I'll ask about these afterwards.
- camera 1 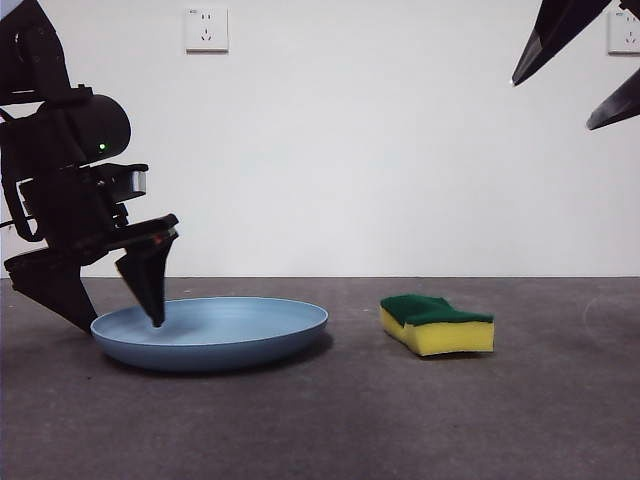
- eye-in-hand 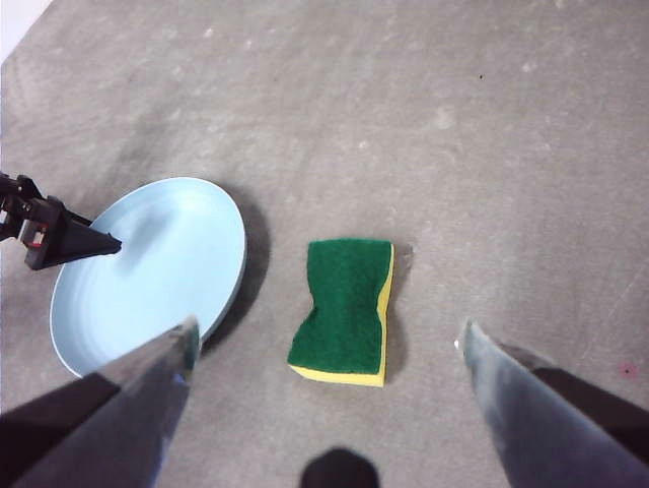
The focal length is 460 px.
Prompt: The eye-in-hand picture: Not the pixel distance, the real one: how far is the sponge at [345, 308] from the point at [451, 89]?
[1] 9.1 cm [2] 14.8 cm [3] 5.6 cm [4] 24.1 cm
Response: 4

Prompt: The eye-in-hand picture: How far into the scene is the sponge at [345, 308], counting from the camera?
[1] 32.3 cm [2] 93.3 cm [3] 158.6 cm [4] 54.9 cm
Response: 1

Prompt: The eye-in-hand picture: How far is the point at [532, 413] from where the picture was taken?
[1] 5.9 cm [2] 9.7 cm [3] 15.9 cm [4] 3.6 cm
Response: 2

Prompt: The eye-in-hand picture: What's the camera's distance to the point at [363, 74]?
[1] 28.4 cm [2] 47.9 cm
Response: 2

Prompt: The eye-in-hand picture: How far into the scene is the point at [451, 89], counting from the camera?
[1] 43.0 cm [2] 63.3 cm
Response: 1

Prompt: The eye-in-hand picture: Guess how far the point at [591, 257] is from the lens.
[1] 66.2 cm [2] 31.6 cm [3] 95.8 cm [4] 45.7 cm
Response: 2

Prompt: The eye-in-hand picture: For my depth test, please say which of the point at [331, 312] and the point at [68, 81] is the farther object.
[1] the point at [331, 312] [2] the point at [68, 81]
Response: 2

